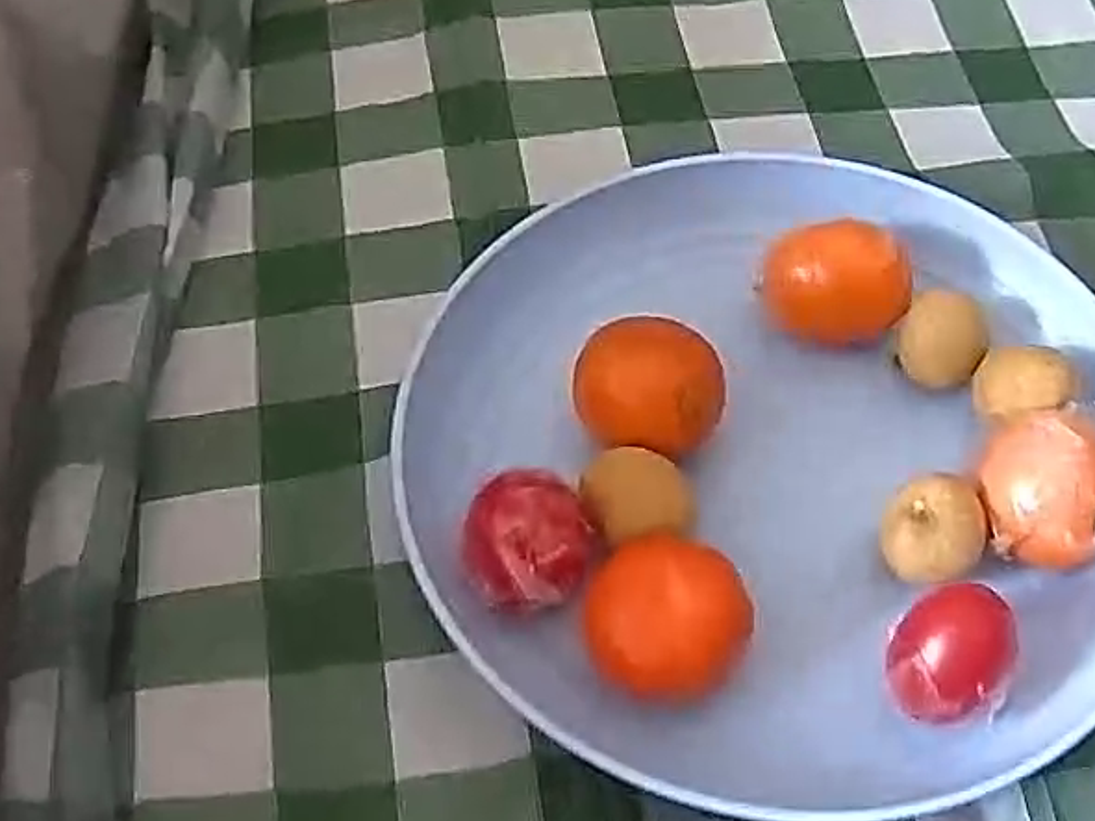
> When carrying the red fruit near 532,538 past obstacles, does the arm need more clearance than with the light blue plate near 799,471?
No
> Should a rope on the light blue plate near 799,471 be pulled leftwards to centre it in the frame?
Yes
